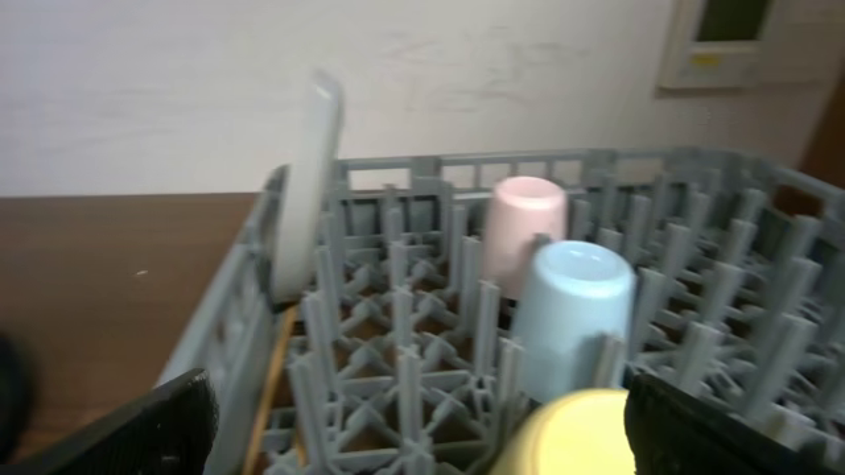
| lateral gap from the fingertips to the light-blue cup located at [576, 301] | Right 0.084 meters. |
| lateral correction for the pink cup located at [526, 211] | Right 0.079 meters. |
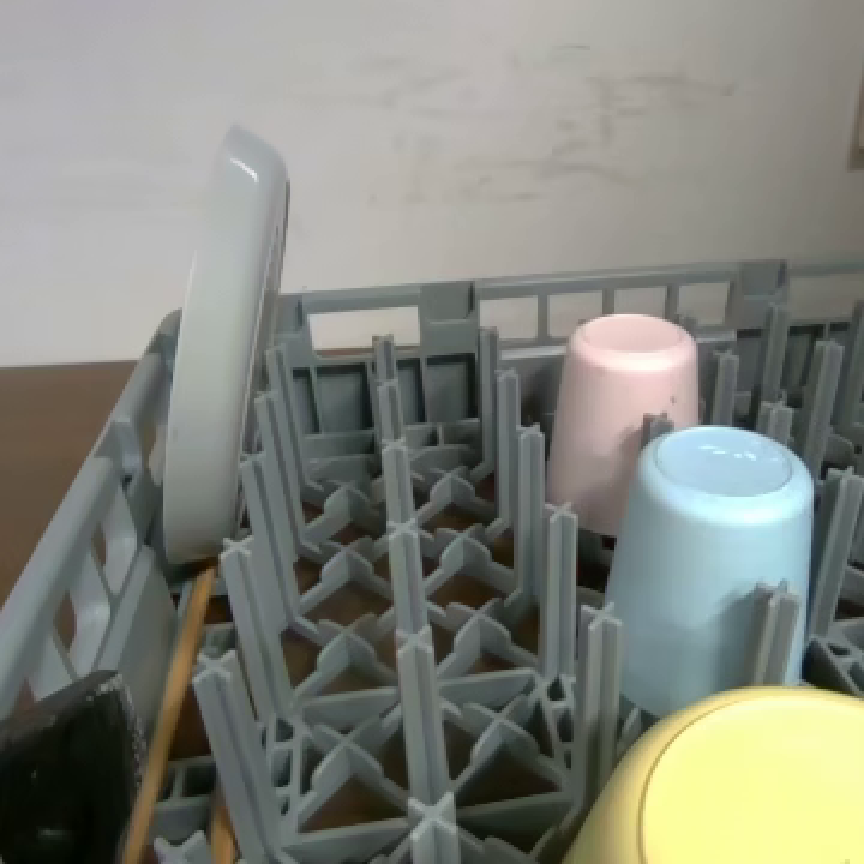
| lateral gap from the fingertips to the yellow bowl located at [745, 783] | Right 0.053 meters. |
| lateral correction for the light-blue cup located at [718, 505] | Right 0.063 meters. |
